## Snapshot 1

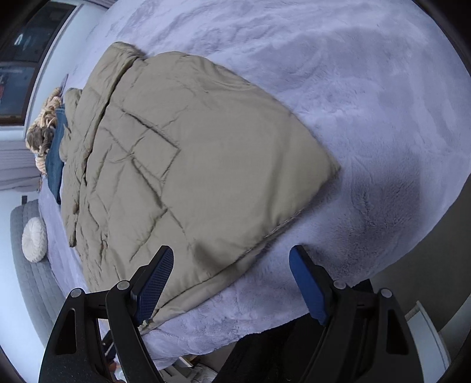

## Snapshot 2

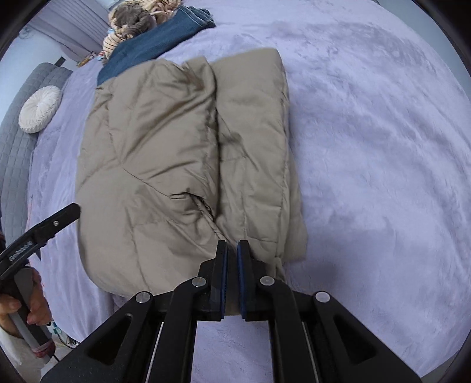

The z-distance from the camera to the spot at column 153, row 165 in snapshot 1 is 6 in.
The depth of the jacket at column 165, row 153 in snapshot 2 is 4 in.
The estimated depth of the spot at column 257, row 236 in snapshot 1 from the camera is 4 in.
